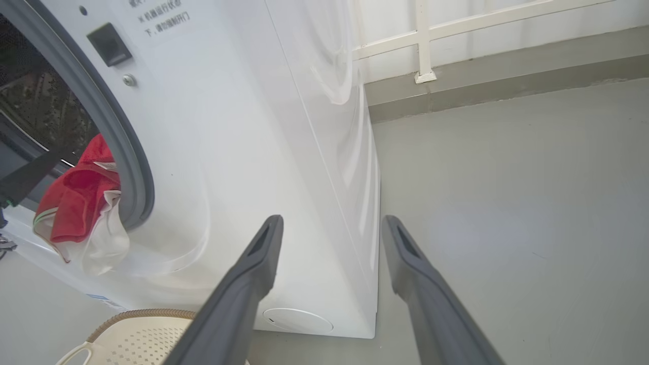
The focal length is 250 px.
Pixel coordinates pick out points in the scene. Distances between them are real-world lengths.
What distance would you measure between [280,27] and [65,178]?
0.288 m

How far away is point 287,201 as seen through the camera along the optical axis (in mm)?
182

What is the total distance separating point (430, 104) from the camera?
0.786 meters

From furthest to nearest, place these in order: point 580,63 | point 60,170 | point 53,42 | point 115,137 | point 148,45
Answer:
1. point 580,63
2. point 60,170
3. point 115,137
4. point 53,42
5. point 148,45

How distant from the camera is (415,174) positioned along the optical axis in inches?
24.57

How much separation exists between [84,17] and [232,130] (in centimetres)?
11.0

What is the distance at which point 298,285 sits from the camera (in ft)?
0.873

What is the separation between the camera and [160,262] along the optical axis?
322 mm

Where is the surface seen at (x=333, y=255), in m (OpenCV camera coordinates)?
(0.008, 0.065, 0.220)

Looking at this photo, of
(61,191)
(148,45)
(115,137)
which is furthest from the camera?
(61,191)

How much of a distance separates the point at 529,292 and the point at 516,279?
0.079ft

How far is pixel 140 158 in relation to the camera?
21.0 centimetres

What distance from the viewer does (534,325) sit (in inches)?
12.63

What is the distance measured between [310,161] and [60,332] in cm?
87.6

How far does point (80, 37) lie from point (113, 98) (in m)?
0.043

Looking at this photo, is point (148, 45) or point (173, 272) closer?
point (148, 45)

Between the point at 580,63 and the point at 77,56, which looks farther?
the point at 580,63

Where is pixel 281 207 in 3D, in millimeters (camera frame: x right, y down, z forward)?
(-32, 19, 187)

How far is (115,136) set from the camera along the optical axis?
19.3cm

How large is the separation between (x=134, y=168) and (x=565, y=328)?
1.746 ft

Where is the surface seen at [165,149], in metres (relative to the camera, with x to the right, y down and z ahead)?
(-0.126, -0.027, 0.195)

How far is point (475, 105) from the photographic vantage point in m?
0.759

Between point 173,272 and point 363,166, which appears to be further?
point 363,166
